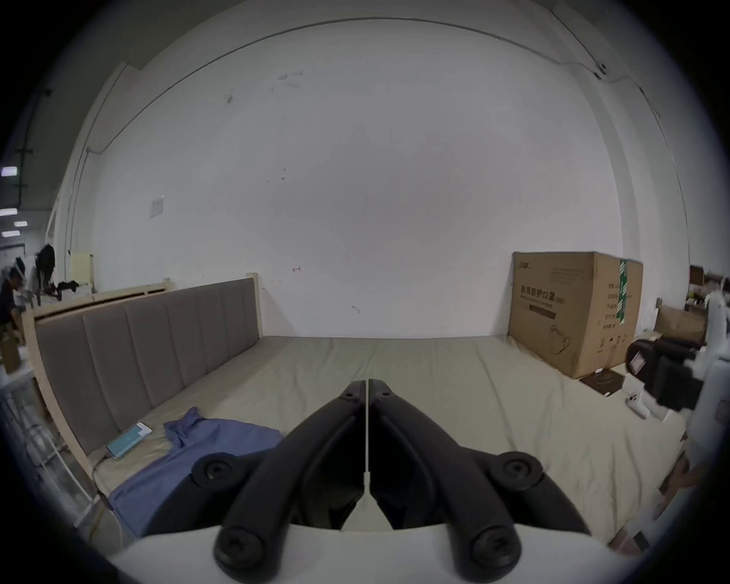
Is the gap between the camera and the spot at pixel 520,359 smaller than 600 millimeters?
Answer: nope
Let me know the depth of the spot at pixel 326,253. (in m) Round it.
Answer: 1.14 meters
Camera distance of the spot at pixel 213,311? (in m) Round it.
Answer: 0.77 meters
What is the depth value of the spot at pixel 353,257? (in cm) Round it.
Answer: 113 centimeters
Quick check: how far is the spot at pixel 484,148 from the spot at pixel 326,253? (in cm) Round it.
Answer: 113 centimeters
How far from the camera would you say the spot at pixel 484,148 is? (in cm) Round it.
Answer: 96 centimeters
